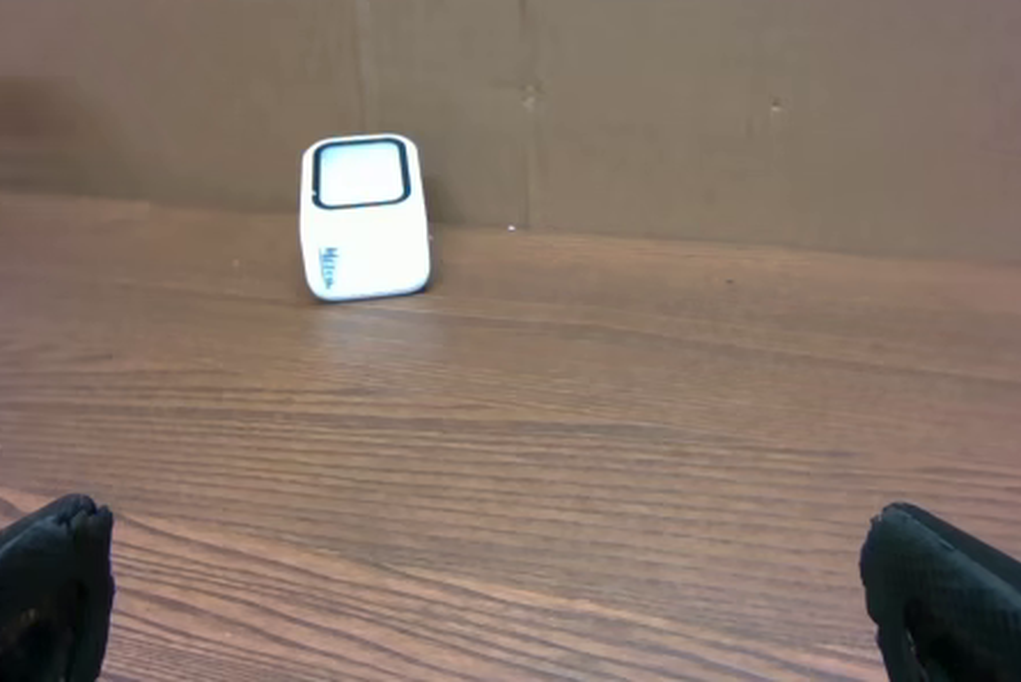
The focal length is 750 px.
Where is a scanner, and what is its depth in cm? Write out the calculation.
Pixel: (365, 217)
Edge pixels: (299, 223), (425, 210)
Apparent size = √((425 - 299)² + (223 - 210)²) = 127 px
Real size ≈ 8.9 cm
Depth = focal length × real size / apparent size = 750 × 8.9 / 127 = 52.6 cm
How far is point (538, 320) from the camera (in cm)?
51.2
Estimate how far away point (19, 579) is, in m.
0.08
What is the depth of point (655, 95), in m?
0.58
